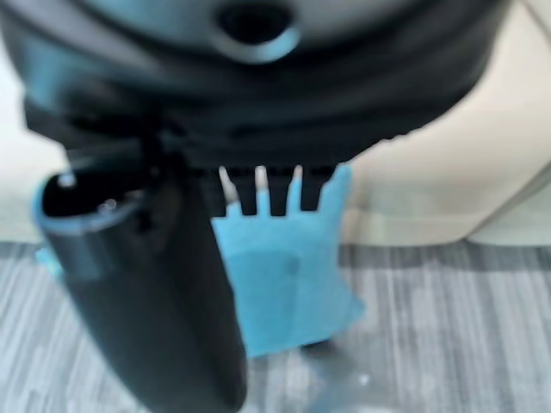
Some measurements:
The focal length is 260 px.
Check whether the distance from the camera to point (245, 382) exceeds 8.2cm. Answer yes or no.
yes

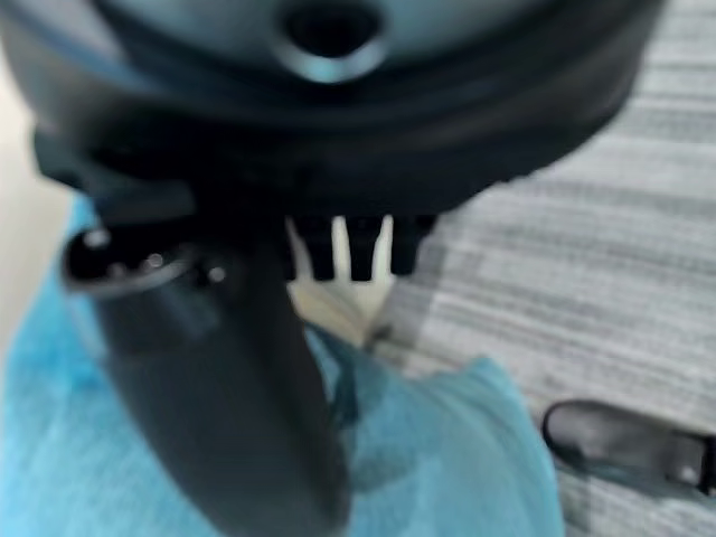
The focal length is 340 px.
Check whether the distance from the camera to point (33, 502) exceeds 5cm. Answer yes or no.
yes

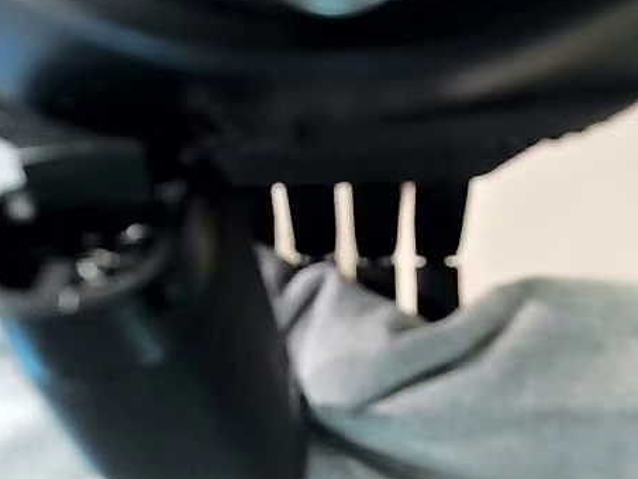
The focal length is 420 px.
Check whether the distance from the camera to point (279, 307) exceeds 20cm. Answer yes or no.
no

